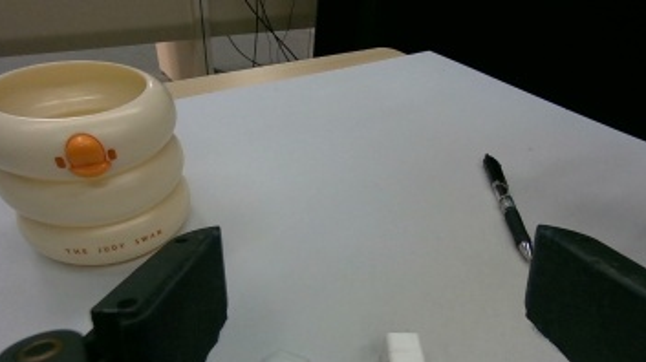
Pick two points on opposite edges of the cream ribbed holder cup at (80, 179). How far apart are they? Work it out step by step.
True size ≈ 12.5 cm
Edges: (59, 62), (95, 264)
Size in pixels = sqrt((95 - 59)^2 + (264 - 62)^2) = 205 px
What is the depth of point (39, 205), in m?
0.211
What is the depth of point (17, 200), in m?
0.212
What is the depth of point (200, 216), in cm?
29.7
